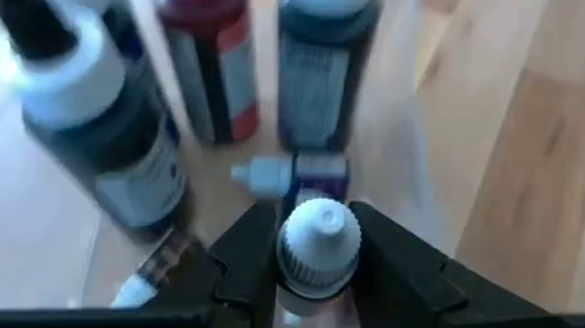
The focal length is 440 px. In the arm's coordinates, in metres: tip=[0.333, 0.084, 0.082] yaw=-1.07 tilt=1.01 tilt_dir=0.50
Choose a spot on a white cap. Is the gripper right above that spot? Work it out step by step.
White cap: pixel (319, 234)
Where the gripper would land: (308, 317)
Offset right in the image ≈ -0.003 m
Offset up in the image ≈ -0.014 m (measured parallel to the ground, though from here the point appears above the landing spot)
Image right, in the arm's axes = (cos(yaw), sin(yaw)) = (cos(-1.07), sin(-1.07)) = (0.480, -0.877)
Image up, in the arm's axes = (-sin(yaw), cos(yaw)) = (0.877, 0.480)
Move = offset right × image right + offset up × image up = -0.003 × (0.480, -0.877) + (-0.014) × (0.877, 0.480) = (-0.014, -0.004) m
Target = tip + move = (0.333, 0.084) + (-0.014, -0.004) = (0.319, 0.080) m
Distance to move = √((-0.014)² + (-0.004)²) = 0.015 m
Lined up (within 0.02 m)? 0.015 < 0.02, so yes
